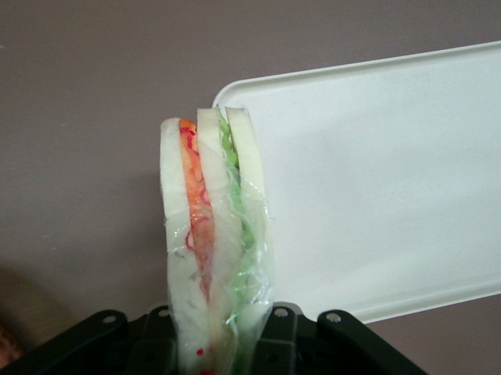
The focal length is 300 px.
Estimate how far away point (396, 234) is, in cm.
32.4
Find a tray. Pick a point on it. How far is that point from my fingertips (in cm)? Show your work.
Where the fingertips would meet: pixel (230, 288), depth ≈ 16.3 cm
Tray: pixel (376, 180), depth ≈ 31.9 cm
Forward = object depth − fingertip depth = 31.9 − 16.3 = 15.6 cm
Right of the fingertips ≈ 14.2 cm
Down from the fingertips ≈ -6.5 cm
Total distance = √(forward² + right² + down²) = √(15.6² + 14.2² + (-6.5)²) = 22.1 cm
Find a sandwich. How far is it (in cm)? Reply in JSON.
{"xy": [212, 234], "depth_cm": 12.5}
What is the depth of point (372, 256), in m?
0.323
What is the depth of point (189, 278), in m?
0.116
